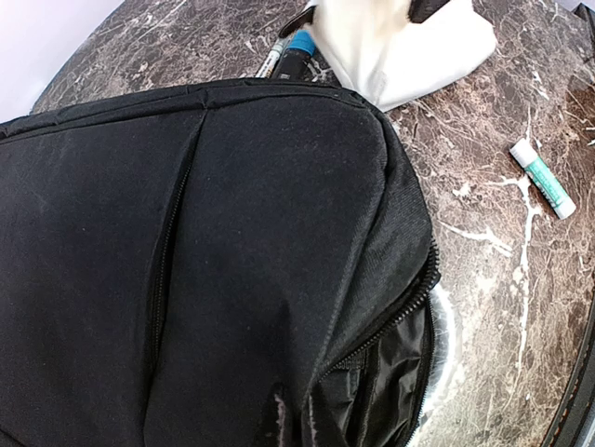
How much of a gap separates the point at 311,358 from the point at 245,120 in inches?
4.02

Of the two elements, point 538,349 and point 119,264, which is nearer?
point 119,264

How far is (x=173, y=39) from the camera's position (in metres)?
0.326

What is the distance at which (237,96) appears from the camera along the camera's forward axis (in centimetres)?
14.7

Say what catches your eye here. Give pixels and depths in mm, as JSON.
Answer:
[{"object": "zipper", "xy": [410, 298], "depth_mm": 98}]

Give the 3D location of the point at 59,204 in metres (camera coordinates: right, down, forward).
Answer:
(-0.135, -0.012, 0.153)

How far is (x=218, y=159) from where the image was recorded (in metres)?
0.135

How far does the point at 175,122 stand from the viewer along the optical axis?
157 millimetres

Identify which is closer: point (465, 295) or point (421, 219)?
point (421, 219)

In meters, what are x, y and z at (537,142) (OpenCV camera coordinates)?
(0.248, -0.081, 0.244)

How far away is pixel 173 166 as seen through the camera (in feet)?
0.486

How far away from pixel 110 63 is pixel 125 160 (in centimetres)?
28.3

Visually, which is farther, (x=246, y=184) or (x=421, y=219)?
(x=246, y=184)

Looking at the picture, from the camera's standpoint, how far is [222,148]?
5.35 inches

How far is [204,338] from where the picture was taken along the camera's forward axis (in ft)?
0.375

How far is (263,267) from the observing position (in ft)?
0.339

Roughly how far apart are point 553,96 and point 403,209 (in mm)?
343

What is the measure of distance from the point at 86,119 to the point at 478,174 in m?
0.304
